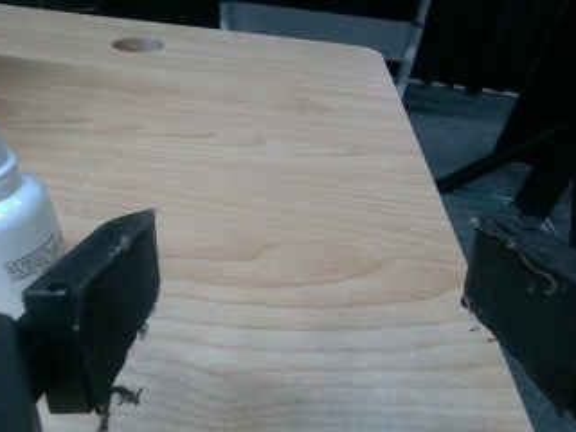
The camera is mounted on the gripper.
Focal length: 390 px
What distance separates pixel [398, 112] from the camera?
32.0 cm.
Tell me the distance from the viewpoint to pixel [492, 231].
8.8 cm.
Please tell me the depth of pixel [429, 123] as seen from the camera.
165.9 cm.
